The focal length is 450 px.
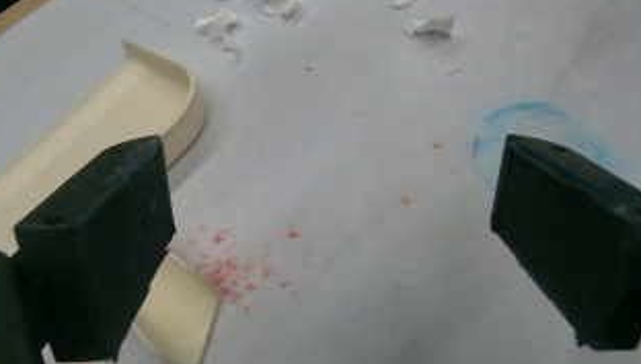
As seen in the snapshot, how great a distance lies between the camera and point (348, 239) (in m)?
0.170

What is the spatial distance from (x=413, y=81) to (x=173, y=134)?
11.5 cm

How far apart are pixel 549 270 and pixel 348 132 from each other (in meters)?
0.123

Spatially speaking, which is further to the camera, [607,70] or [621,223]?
[607,70]

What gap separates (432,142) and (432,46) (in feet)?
0.198

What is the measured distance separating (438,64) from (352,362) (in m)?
0.140

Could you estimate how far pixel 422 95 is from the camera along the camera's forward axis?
0.203 metres

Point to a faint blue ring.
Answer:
(531, 130)

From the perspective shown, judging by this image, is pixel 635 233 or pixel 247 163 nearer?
pixel 635 233

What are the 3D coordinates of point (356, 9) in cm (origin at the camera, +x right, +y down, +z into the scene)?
(2.0, -9.7, 25.3)

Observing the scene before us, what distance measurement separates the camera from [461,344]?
0.139m

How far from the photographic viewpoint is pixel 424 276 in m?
0.155

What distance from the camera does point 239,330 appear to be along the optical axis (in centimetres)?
16.0

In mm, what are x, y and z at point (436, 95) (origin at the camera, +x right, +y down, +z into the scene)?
(52, -38, 201)

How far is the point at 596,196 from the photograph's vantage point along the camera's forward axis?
0.078 metres

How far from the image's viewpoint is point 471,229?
0.161 m

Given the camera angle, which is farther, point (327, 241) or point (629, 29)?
point (629, 29)

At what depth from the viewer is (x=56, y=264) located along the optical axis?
0.070m
